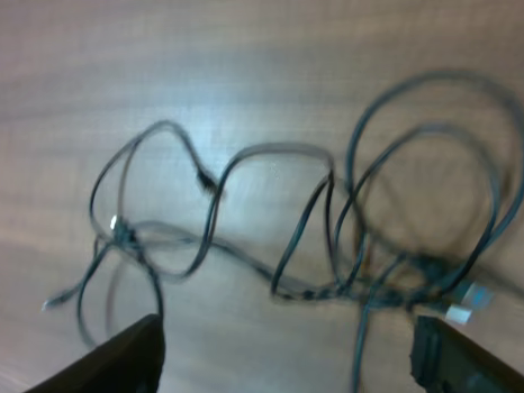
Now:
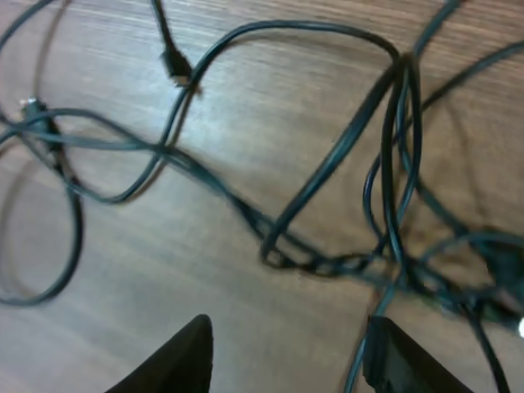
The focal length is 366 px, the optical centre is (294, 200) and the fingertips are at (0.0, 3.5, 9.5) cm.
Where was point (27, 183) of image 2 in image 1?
[122, 276]
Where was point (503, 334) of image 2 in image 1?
[439, 318]
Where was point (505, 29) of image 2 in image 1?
[402, 123]
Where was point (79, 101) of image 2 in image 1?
[148, 215]
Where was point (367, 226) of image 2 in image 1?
[343, 263]
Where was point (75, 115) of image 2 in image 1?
[147, 224]
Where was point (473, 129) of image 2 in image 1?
[399, 187]
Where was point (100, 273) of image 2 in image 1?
[179, 327]
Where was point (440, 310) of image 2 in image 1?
[397, 309]
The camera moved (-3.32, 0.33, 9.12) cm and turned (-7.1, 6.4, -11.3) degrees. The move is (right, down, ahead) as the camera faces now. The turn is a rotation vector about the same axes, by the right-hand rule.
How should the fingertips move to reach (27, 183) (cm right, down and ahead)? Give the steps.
Same point in image 1: (122, 276)
Lens distortion: small
With the camera's turn undone = (122, 276) rotated by (7.1, -6.4, 11.3) degrees = (64, 192)
Shift in x = 64 - 27 = 37 px
Pixels from centre = 64 - 294 = -230 px
Depth = (focal length · move right - pixels from centre · move ahead) / shift = (366 · (-3.32) - (-230) · 9.12) / 37 = (-1215.12 - (-2097.6)) / 37 = 882.48 / 37 = 23.9 cm
Right of the camera ≈ -17.7 cm
Down from the camera ≈ -1.1 cm
From the fingertips = (right, down, depth) - fingertips = (-17.7, -1.1, 23.9) - (0.0, 3.5, 9.5) = (-17.7, -4.6, 14.4) cm
Would closing now pinch that exact spot? no
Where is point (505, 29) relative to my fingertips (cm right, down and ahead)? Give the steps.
Same point in image 1: (402, 123)
Lens distortion: small
With the camera's turn undone = (402, 123) rotated by (7.1, -6.4, 11.3) degrees = (379, 96)
Shift in x = 379 - 505 = -126 px
Pixels from centre = 379 - 294 = 85 px
Depth = (focal length · move right - pixels from centre · move ahead) / shift = (366 · (-3.32) - 85 · 9.12) / (-126) = (-1215.12 - 775.2) / (-126) = -1990.32 / (-126) = 15.8 cm
Right of the camera ≈ 9.2 cm
Down from the camera ≈ -7.5 cm
From the fingertips = (right, down, depth) - fingertips = (9.2, -7.5, 15.8) - (0.0, 3.5, 9.5) = (9.2, -11.0, 6.3) cm
Would closing now pinch that exact spot? no
